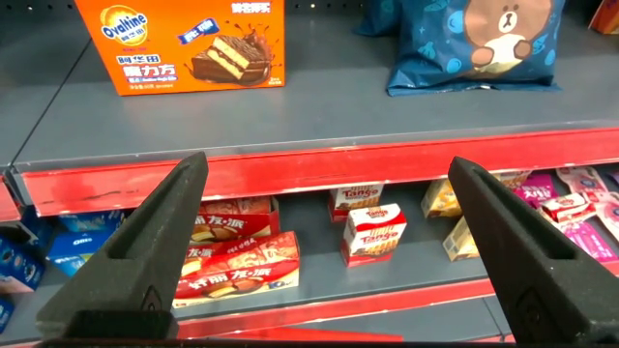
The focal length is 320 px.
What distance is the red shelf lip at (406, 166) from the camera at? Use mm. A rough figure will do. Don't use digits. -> three hundred twenty-four millimetres
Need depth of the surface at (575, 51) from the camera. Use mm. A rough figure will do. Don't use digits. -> four hundred fifty-seven millimetres
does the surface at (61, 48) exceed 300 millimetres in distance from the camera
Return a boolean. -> true
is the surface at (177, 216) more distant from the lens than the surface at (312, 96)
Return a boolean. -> false
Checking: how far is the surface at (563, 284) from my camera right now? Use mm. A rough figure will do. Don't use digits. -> sixty-nine millimetres
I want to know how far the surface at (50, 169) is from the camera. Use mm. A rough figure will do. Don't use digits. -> two hundred seventy-six millimetres
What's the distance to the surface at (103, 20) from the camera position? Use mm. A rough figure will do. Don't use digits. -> two hundred eighty-four millimetres
